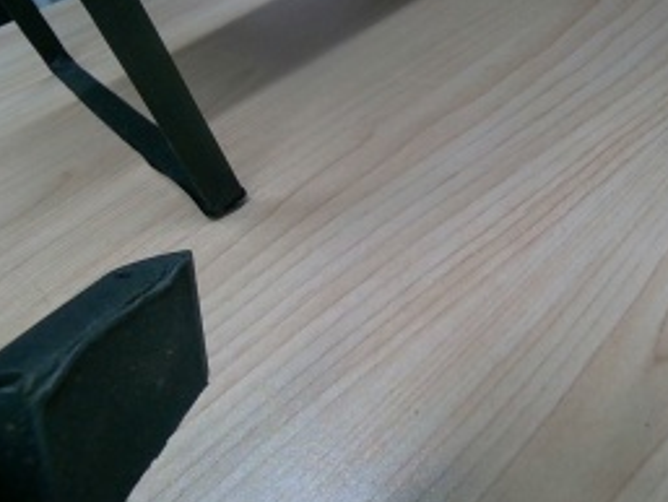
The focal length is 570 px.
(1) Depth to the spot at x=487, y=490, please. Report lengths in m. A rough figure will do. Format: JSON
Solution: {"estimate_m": 0.10}
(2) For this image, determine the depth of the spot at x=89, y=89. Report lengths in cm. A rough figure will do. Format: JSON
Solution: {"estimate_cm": 24}
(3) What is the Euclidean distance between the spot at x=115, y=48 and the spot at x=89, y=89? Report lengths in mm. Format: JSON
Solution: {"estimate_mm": 116}
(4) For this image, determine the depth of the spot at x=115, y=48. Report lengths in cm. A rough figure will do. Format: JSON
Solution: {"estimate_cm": 13}
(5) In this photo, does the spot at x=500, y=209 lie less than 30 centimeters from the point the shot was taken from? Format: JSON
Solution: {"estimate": true}
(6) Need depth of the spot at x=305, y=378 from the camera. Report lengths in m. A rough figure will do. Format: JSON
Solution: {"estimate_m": 0.12}
